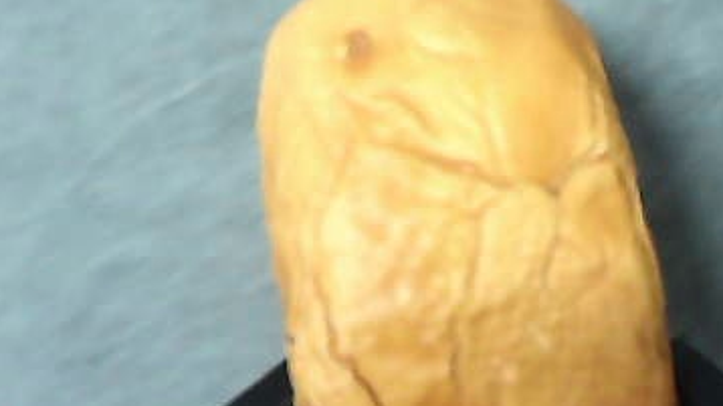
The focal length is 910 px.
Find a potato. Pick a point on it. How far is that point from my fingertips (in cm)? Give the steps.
Where the fingertips would meet: pixel (498, 375), depth ~ 12.3 cm
Potato: pixel (471, 320), depth ~ 9.3 cm
Ahead = object depth - fingertip depth = 9.3 - 12.3 = -3.0 cm
Right of the fingertips ~ -0.3 cm
Down from the fingertips ~ -1.3 cm
Total distance = sqrt(ahead**2 + right**2 + down**2) = sqrt((-3.0)**2 + (-0.3)**2 + (-1.3)**2) = 3.3 cm
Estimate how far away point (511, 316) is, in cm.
9.4
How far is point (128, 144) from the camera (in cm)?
15.0
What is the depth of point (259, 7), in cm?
15.2
